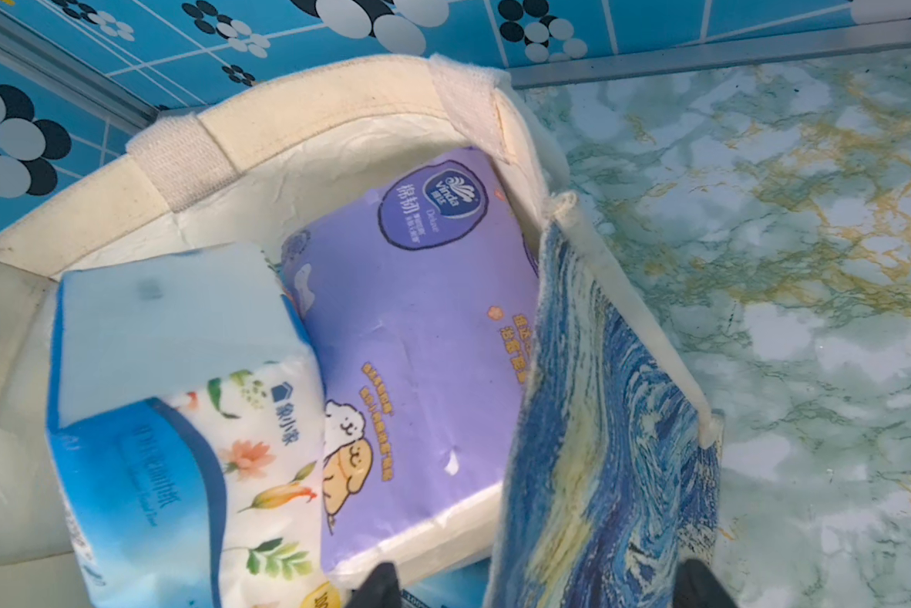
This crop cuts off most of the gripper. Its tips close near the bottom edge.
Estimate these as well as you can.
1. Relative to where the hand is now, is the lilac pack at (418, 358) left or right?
Left, I think.
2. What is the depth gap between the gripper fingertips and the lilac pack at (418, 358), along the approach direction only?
Looks like 7.6 cm.
